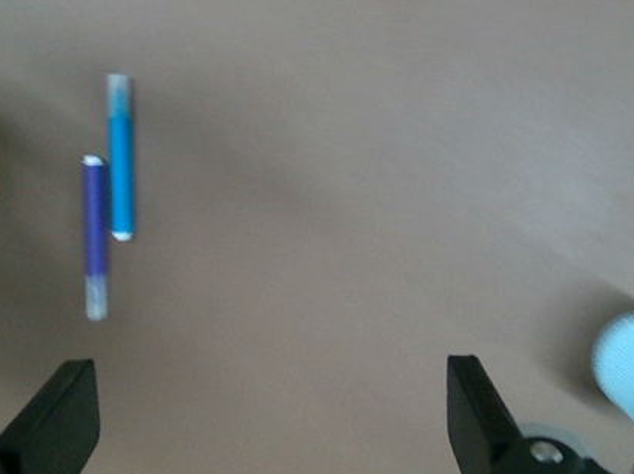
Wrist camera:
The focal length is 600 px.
Would you be wrong to say the purple marker at [95, 172] is in neither the centre nor the left of the picture? Yes
If a printer prints this photo starting from its top edge, which of the purple marker at [95, 172] or the blue marker at [118, 83] gets printed first? The blue marker
Suppose two grippers wait at opposite side edges of the image. Which one, left or right, has the longer reach to the purple marker at [95, 172]? Right
Between saying the blue marker at [118, 83] is on the photo's right and saying it is on the photo's left, which is accurate, the first or the second? The second
